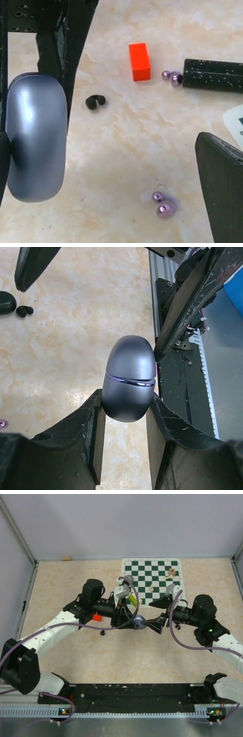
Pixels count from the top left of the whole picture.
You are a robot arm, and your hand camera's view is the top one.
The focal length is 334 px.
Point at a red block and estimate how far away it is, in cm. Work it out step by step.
Pixel: (139, 61)
Opposite edges: (137, 43), (142, 81)
Size in the image = sqrt((142 - 137)^2 + (81 - 43)^2) = 38 px
Actual size: about 5.6 cm
Distance from the camera = focal length * actual size / size in the image = 334 * 5.6 / 38 = 49.2 cm
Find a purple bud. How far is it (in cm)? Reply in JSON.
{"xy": [163, 204], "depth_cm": 35.7}
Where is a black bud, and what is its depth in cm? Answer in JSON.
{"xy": [92, 102], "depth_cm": 44.5}
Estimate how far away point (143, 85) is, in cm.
46.7
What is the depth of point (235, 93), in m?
0.446
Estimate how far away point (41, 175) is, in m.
0.149
